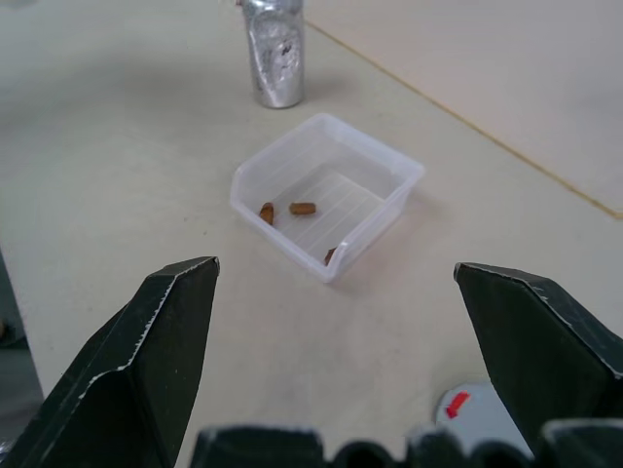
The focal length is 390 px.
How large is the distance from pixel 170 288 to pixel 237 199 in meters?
0.21

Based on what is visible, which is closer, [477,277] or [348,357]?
[477,277]

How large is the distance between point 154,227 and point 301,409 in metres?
0.17

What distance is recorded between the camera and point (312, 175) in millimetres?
325

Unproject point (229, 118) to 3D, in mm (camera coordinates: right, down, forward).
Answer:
(-75, -111, 372)

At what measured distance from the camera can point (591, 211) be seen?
295 millimetres

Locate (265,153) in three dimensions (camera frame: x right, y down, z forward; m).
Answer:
(-0.031, -0.059, 0.284)

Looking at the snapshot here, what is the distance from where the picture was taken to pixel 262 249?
0.913 ft

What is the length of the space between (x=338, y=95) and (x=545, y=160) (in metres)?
0.20

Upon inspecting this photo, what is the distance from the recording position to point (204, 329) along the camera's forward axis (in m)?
0.09

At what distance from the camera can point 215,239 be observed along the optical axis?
0.931ft

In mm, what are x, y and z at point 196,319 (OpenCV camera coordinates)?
(-24, 19, 85)

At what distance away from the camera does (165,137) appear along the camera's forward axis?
0.35 meters

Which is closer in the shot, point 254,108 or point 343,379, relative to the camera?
point 343,379

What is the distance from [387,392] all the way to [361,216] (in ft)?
0.43

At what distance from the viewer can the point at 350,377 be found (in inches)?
8.74

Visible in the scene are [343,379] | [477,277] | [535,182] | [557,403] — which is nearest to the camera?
[557,403]

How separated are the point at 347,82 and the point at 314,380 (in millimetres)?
307

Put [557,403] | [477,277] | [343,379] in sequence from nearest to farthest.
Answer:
[557,403] < [477,277] < [343,379]

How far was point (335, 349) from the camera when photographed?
233mm

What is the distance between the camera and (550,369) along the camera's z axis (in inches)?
2.70

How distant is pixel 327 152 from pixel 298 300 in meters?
0.14
